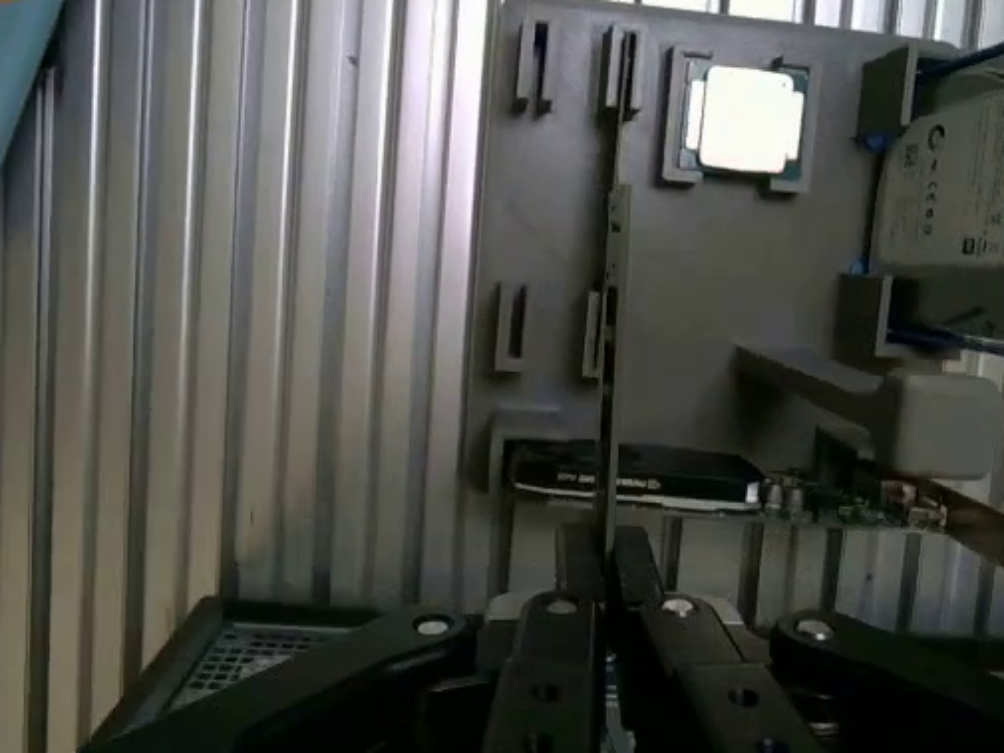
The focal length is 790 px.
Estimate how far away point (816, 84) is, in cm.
33.1
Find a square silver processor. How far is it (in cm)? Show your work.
Location: (746, 112)
Edges: (686, 114), (803, 126)
Size in pixels = √((803 − 686)² + (126 − 114)²) = 118 px
Real size ≈ 5.1 cm
Distance = focal length × real size / size in pixels = 790 × 5.1 / 118 = 34.1 cm
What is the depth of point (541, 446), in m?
0.295
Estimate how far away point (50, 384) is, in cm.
33.3
